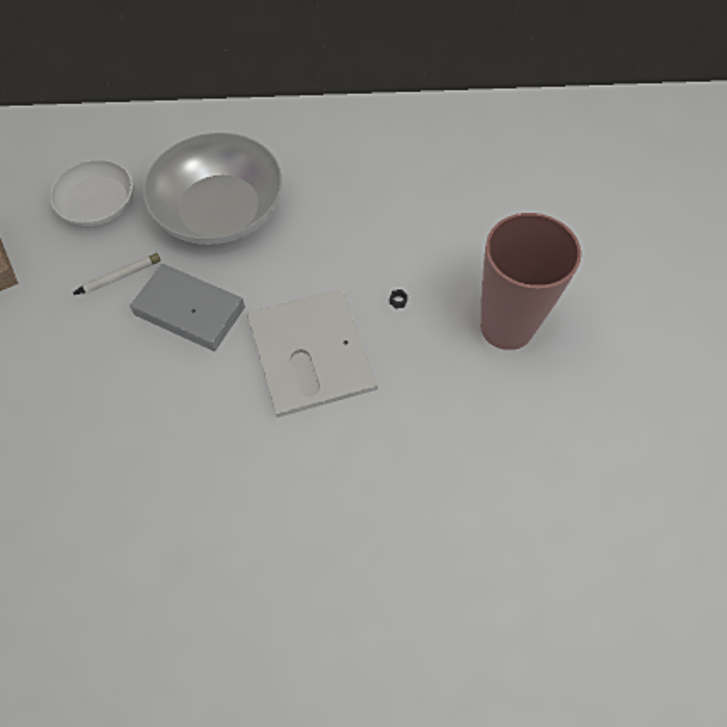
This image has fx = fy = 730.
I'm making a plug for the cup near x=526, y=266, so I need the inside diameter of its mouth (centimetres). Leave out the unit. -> 7.0
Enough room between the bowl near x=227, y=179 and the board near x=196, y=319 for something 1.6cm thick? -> yes
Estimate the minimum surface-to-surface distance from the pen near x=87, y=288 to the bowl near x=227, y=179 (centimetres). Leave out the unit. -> 2.4
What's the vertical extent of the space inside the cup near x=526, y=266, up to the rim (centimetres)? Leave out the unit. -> 11.2
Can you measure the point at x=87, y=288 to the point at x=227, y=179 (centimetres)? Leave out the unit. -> 18.9
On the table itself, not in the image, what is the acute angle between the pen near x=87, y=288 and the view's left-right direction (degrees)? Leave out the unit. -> 29
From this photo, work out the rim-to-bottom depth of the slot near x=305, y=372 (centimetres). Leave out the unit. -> 0.6
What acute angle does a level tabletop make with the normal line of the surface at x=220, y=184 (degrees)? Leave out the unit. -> 90
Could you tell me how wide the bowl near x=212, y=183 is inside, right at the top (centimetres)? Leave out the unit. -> 13.6
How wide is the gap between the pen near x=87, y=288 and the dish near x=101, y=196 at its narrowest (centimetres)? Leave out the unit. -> 5.7
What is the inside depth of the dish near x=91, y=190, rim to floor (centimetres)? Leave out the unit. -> 1.5
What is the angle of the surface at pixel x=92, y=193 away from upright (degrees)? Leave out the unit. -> 90
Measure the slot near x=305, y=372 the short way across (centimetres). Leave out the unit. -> 1.8
